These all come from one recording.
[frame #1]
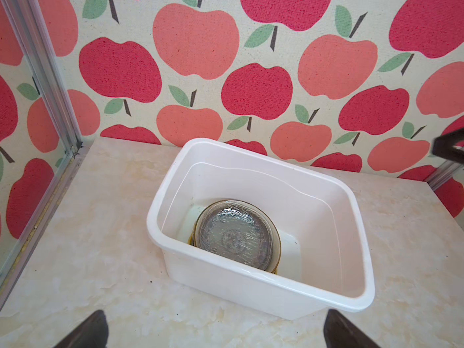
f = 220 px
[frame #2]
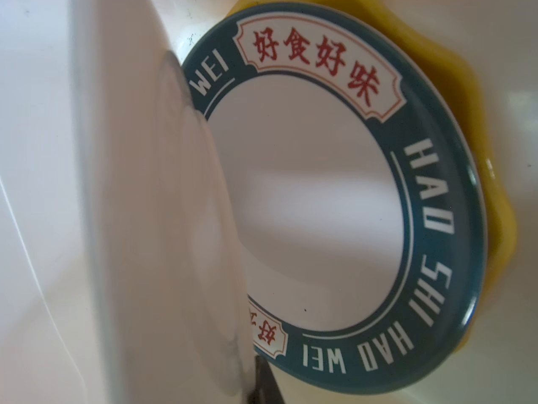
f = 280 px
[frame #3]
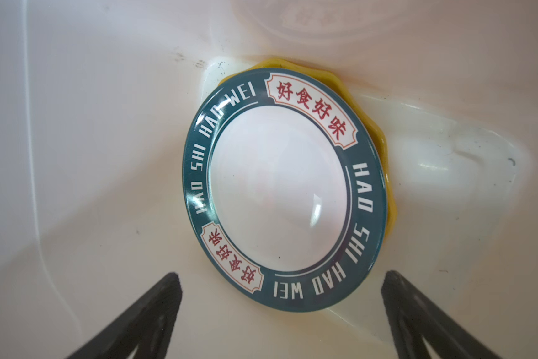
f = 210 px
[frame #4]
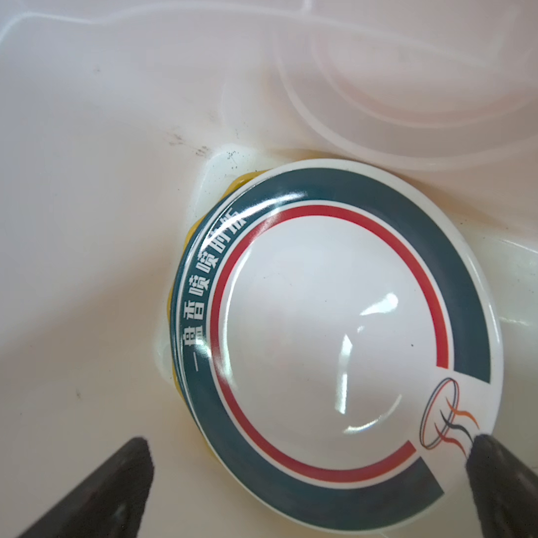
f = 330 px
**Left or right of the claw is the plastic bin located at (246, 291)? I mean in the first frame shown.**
right

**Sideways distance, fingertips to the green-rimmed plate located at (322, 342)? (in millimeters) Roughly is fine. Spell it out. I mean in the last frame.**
right: ten millimetres

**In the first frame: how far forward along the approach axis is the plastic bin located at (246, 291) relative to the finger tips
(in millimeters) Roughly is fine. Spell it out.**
one hundred eighty-nine millimetres

